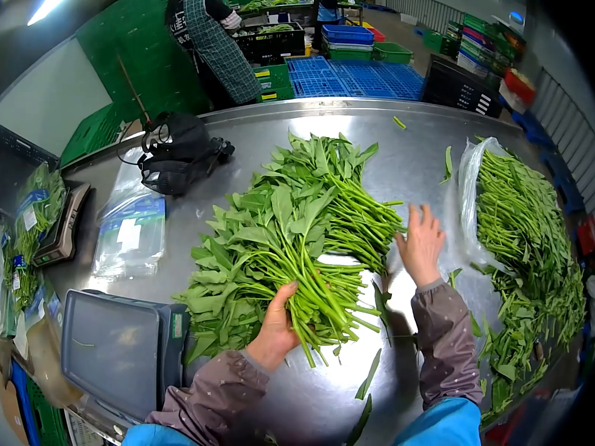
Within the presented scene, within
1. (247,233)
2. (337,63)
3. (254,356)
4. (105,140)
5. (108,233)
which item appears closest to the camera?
(254,356)

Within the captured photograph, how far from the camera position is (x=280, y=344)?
28.8 centimetres

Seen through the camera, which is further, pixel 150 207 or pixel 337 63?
pixel 337 63

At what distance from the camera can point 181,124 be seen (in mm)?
638

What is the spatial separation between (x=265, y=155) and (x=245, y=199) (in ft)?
0.71

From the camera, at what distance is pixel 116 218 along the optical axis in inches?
21.92

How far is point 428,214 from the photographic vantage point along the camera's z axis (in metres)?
0.38

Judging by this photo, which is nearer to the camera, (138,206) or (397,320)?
(397,320)

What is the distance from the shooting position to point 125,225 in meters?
0.55

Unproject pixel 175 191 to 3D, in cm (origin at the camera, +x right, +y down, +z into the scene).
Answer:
(-35.9, -9.7, 60.6)

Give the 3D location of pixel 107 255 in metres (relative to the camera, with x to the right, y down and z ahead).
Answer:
(-0.561, 0.097, 0.503)

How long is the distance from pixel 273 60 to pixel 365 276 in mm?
2064

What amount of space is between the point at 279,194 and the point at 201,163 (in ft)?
0.98

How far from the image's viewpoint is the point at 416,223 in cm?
36.7

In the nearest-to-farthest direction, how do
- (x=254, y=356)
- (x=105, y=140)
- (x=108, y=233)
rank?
(x=254, y=356), (x=108, y=233), (x=105, y=140)

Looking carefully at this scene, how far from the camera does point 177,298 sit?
456mm

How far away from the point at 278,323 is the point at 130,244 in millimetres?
494

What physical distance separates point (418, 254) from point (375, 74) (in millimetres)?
2489

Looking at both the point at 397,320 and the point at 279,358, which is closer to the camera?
the point at 279,358

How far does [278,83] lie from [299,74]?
763mm

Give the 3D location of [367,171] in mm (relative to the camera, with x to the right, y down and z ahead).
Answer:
(201, -144, 616)

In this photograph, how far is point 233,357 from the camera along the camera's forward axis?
27.3cm

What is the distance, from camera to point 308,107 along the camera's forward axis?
0.72m
